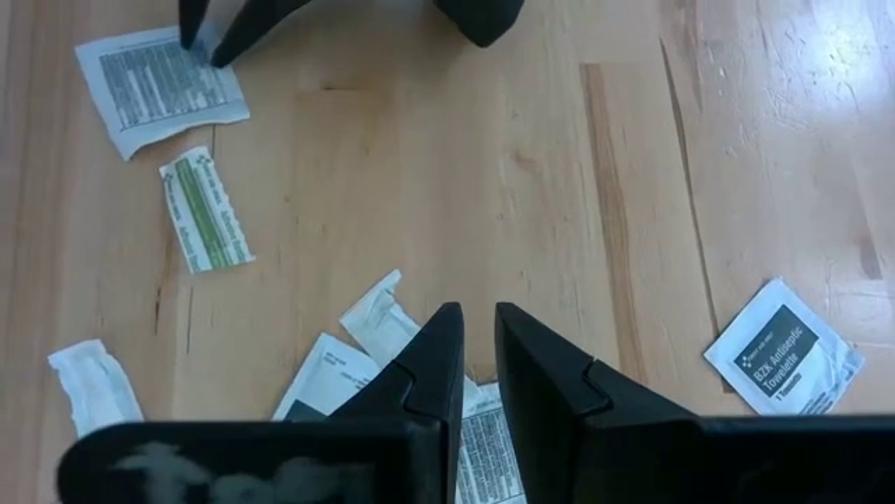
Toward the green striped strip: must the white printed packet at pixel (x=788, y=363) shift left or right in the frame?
left
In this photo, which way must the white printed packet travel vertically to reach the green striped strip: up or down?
up
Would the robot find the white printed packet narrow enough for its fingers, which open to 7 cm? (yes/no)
yes
